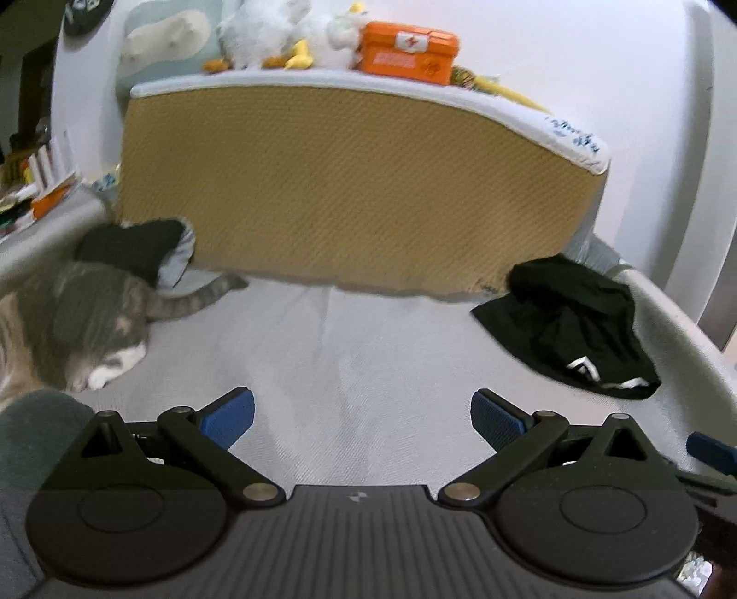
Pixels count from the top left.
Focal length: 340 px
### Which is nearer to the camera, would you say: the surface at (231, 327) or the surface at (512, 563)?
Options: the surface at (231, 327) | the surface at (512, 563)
the surface at (512, 563)

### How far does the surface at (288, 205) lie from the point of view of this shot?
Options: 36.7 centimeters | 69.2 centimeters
69.2 centimeters

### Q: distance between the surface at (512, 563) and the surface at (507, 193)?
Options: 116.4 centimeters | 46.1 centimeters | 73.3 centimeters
73.3 centimeters

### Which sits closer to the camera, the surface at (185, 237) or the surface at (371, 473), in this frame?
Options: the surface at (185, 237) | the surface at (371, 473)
the surface at (371, 473)

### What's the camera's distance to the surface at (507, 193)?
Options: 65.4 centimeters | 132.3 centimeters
65.4 centimeters

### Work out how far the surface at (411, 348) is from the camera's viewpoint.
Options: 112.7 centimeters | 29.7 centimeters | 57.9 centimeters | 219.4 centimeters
57.9 centimeters

